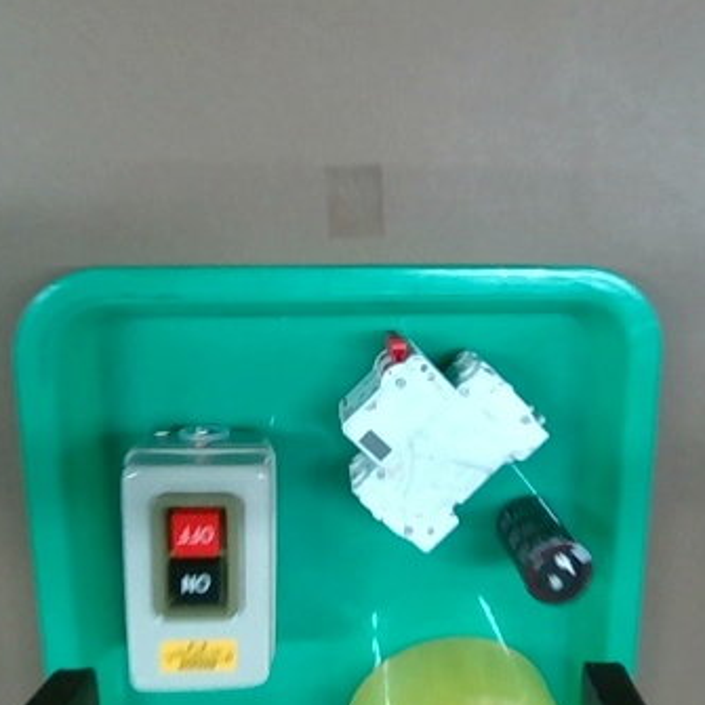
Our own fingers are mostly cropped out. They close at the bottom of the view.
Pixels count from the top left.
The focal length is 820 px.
(1) Lateral offset direction of the white breaker seen at <434, 432> relative to the TCP: left or right?
(A) right (B) left
Solution: A
(2) how far from the tape are the gripper tips right now
(A) 35 cm (B) 14 cm (C) 22 cm
Solution: C
(3) Looking through the wrist camera, do I go up or down to face the white breaker seen at <434, 432> head-on?
(A) down (B) up
Solution: B
(4) How far off is the green tray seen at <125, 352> from the fingertips in each gripper direction?
(A) 11 cm to the left / 5 cm up / 19 cm forward (B) 11 cm to the right / 5 cm down / 19 cm forward (C) 11 cm to the left / 5 cm down / 19 cm forward (D) 11 cm to the right / 5 cm up / 19 cm forward
Solution: A
